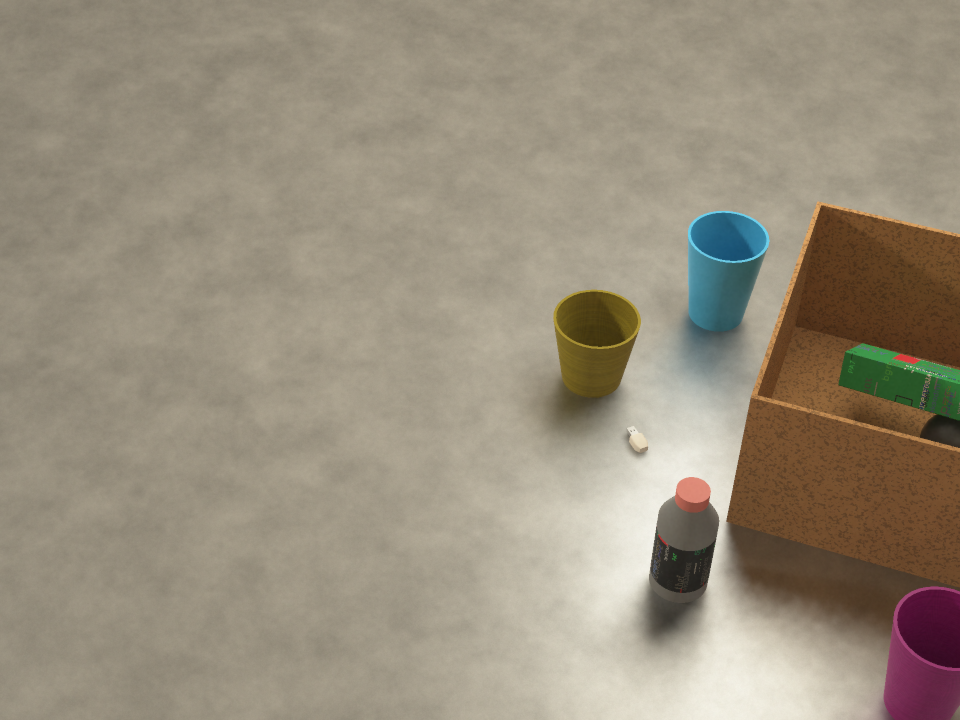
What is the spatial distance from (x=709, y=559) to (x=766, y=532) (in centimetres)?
11.3

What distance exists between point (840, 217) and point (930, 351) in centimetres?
19.0

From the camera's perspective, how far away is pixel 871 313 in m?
1.664

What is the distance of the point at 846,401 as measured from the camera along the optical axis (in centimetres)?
163.1

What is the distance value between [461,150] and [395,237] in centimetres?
18.5

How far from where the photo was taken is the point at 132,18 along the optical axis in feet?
7.002

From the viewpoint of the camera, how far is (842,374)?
5.149 ft

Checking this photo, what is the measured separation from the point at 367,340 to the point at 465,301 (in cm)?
12.3

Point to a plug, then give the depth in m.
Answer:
[637,440], 1.575 m

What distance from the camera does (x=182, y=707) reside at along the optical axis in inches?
53.24

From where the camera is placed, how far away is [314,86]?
6.650 ft

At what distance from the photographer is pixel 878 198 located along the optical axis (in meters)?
1.882

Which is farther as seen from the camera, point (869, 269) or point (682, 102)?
point (682, 102)

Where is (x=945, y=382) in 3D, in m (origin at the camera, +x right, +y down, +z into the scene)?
(0.447, 0.022, 1.513)

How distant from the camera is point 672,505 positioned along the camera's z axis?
138.8 cm

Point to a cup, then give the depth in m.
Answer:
[719,279], 1.645 m

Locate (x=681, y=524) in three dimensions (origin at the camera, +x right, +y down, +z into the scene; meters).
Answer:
(0.177, 0.144, 1.381)

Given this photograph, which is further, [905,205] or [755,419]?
[905,205]

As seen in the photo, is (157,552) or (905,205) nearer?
(157,552)
